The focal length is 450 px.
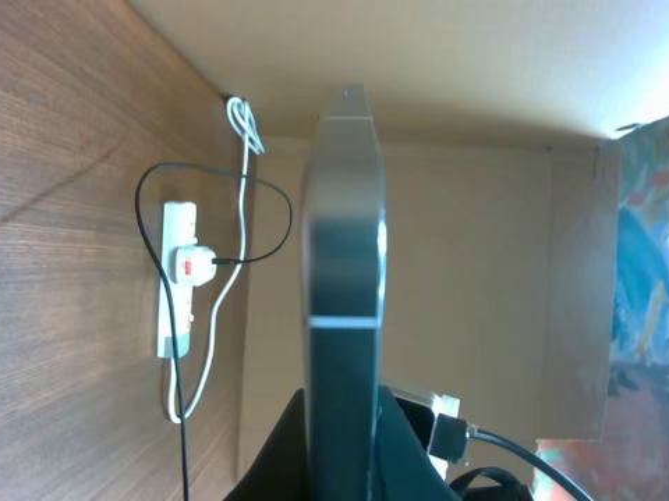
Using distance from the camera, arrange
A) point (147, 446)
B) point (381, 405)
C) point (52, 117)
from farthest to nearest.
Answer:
point (147, 446), point (52, 117), point (381, 405)

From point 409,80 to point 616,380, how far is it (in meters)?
2.283

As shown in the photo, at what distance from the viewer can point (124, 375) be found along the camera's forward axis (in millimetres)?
505

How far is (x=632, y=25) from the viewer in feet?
1.526

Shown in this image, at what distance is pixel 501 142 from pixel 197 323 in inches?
27.23

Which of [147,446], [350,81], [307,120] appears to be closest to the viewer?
[147,446]

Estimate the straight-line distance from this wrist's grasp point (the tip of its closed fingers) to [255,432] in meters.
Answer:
0.985

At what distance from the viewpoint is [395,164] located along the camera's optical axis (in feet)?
3.147

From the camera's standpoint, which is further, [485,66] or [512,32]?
[485,66]

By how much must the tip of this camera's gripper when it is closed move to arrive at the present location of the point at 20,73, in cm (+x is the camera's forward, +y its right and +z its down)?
(23.7, -23.1, -16.4)

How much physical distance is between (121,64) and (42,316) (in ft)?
0.853

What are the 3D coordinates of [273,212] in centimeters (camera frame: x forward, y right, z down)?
(98.3, -13.1, -8.3)

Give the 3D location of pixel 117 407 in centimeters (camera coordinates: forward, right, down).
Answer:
(49.3, -23.6, 17.1)

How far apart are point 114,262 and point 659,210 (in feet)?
8.630

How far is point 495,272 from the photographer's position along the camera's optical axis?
3.076 ft

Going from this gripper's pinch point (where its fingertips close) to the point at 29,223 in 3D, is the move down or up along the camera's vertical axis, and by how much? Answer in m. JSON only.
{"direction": "up", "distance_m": 0.055}

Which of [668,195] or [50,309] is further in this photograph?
[668,195]

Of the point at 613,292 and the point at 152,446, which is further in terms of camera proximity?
the point at 613,292

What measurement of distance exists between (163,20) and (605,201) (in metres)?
0.866

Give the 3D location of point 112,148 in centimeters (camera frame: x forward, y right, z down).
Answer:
(45.3, -22.2, -10.2)

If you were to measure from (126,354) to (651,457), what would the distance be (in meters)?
2.666

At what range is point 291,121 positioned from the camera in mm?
873

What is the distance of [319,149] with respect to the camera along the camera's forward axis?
2.43 inches

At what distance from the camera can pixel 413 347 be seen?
94.3 centimetres

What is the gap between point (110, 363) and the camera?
1.558 ft

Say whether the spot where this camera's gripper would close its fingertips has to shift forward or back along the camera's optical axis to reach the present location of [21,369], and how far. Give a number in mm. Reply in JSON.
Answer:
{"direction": "forward", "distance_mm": 258}

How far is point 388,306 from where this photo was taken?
0.948 meters
